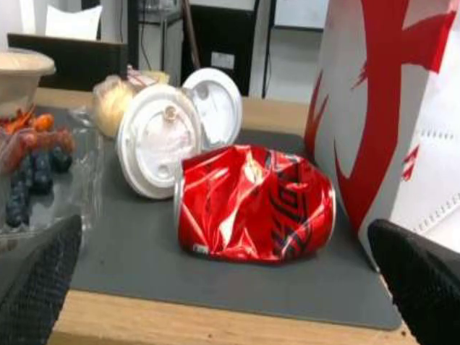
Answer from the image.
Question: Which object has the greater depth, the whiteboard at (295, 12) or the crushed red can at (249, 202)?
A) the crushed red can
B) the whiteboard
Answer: B

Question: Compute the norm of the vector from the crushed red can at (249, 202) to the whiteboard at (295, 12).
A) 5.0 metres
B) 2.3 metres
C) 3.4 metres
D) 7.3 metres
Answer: B

